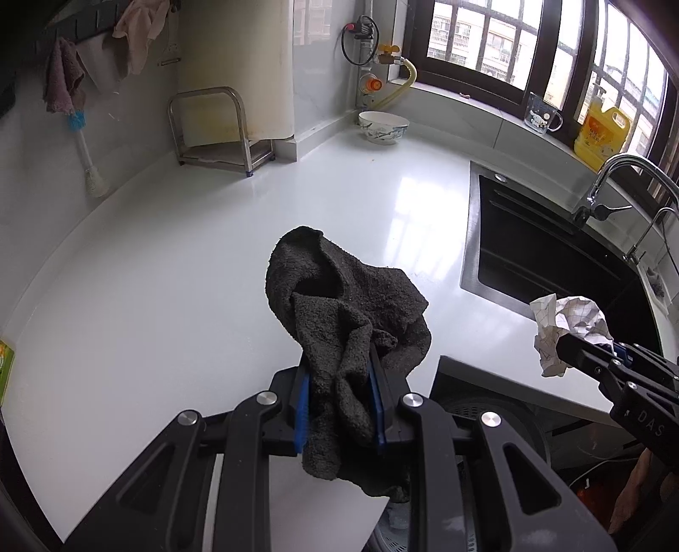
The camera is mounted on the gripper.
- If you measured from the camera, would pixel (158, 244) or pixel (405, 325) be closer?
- Pixel (405, 325).
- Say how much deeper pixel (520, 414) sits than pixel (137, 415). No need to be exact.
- Approximately 8 cm.
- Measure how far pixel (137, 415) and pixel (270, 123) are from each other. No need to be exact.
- Approximately 41 cm.
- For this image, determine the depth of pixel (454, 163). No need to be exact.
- Approximately 51 cm.
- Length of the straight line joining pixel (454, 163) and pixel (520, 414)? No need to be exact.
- Approximately 52 cm.
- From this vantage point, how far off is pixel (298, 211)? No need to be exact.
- Approximately 35 cm.
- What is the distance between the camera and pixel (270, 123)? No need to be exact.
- Approximately 33 cm.
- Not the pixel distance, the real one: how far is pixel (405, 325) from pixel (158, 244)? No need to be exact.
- Approximately 34 cm.
